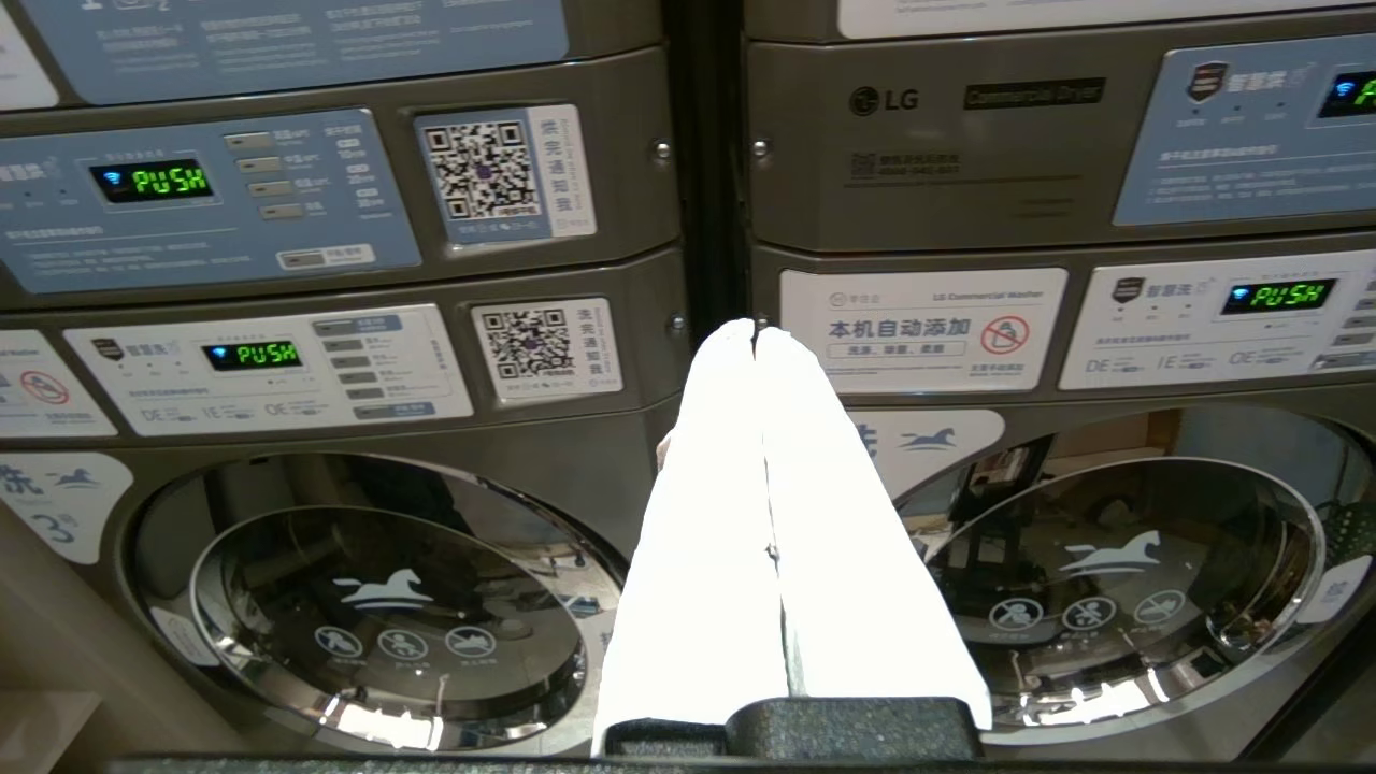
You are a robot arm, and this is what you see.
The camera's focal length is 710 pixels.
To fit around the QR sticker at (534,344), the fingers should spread 104 millimeters.
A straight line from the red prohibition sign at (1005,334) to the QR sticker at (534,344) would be 353 millimeters long.
